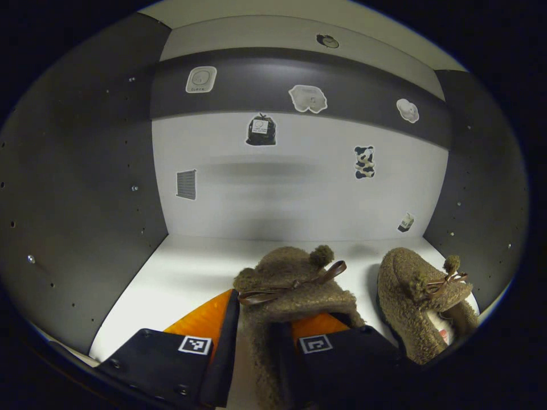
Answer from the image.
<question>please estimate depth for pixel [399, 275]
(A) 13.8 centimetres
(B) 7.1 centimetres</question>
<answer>A</answer>
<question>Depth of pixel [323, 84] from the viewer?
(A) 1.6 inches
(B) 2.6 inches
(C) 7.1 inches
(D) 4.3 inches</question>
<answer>C</answer>
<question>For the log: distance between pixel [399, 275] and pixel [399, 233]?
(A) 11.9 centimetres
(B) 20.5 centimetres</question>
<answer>B</answer>
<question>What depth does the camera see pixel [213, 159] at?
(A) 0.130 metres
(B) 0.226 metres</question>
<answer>B</answer>
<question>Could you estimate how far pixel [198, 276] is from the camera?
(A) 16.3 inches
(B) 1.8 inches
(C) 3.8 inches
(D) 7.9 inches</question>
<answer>D</answer>
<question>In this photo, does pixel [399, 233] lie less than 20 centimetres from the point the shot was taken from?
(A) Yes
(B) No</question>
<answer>B</answer>
